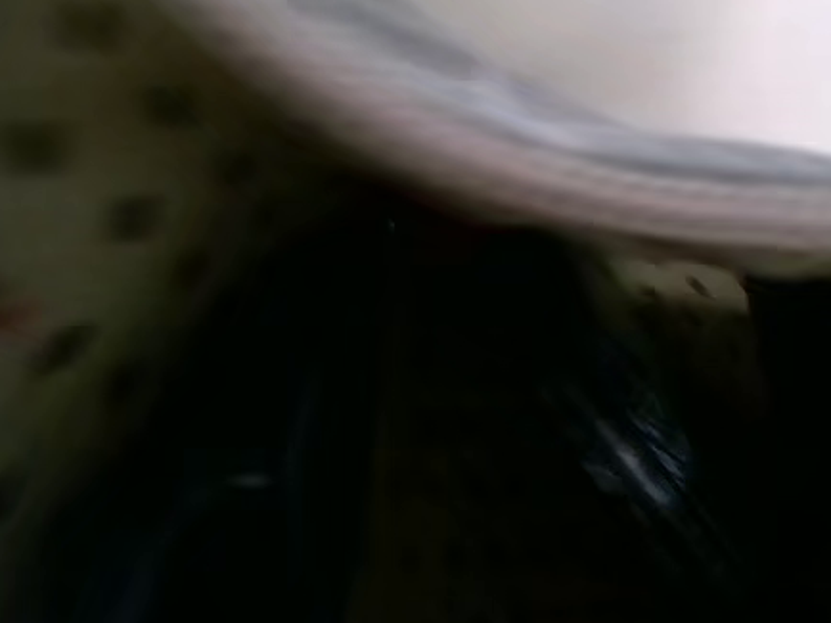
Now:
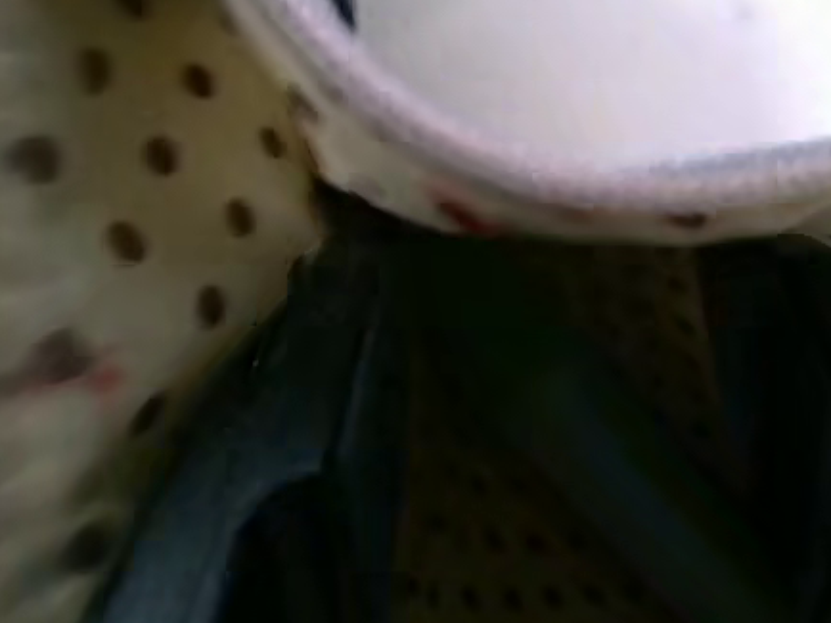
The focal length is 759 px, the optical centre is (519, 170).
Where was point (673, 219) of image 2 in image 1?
moved
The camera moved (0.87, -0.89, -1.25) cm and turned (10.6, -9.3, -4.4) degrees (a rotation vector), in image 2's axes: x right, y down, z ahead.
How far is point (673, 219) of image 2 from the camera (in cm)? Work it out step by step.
Same point in image 1: it moved, so can't triangulate
Depth ≈ 5.8 cm
